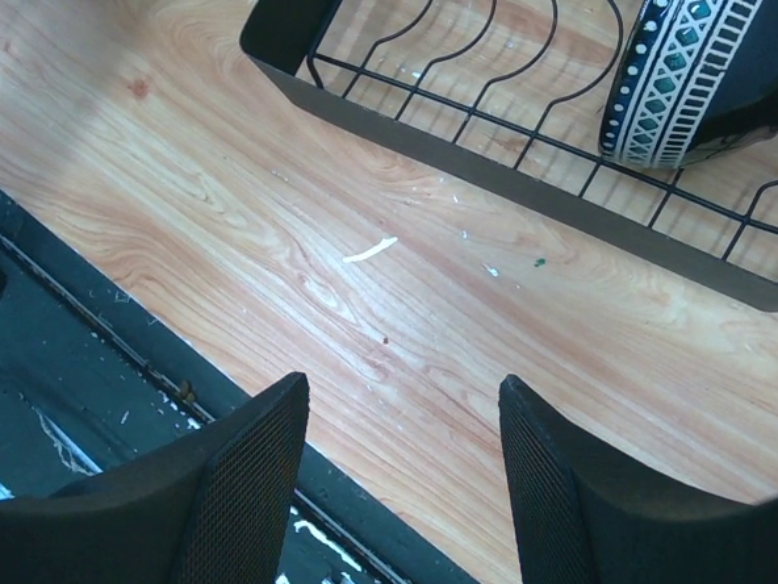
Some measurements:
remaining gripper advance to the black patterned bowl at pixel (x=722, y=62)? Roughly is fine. The black patterned bowl at pixel (x=722, y=62): 10 centimetres.
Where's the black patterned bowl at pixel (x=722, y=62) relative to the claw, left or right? Easy: right.
